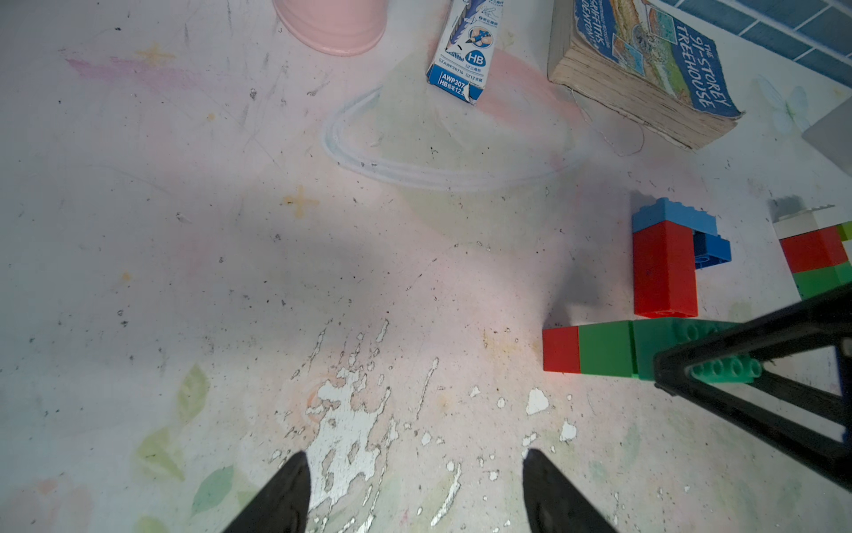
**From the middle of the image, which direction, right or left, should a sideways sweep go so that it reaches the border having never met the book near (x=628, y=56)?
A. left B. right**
A

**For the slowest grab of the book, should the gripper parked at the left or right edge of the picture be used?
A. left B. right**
A

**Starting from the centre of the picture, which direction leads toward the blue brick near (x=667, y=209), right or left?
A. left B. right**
B

